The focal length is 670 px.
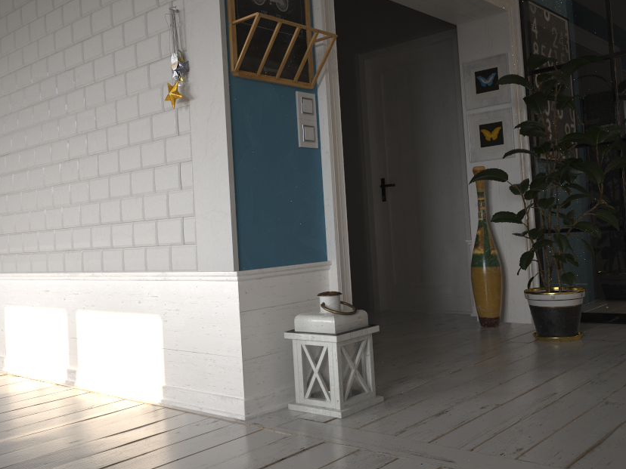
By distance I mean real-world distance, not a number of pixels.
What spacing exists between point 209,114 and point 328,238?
31.9 inches

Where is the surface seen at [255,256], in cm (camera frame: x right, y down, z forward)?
(-24, 9, 283)

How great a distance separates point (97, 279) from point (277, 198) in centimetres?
114

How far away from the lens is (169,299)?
3067 mm

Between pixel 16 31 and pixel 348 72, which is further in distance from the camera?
pixel 348 72

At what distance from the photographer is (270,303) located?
9.43 ft

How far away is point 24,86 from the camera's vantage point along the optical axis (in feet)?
12.9

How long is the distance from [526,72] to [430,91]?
99 centimetres

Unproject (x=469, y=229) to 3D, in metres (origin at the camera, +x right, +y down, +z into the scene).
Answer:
(1.25, -0.04, 5.28)

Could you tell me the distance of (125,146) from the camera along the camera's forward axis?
3.23 meters

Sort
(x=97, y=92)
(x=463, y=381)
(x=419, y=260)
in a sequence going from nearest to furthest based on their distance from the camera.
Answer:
(x=463, y=381) < (x=97, y=92) < (x=419, y=260)

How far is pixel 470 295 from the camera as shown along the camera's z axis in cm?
531

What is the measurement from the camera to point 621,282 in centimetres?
439

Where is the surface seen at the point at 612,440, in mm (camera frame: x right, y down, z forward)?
(981, 674, 2192)

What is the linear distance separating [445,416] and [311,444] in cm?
56

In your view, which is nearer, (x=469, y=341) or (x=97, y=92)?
(x=97, y=92)

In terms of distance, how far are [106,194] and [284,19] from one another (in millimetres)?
1233

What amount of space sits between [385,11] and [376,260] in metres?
2.18

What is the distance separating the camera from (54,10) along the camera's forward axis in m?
3.64

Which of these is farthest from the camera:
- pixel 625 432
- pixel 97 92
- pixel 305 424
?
pixel 97 92

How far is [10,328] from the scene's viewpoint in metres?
4.18

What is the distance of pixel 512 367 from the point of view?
3344 millimetres

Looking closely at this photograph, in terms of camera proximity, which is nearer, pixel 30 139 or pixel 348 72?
pixel 30 139
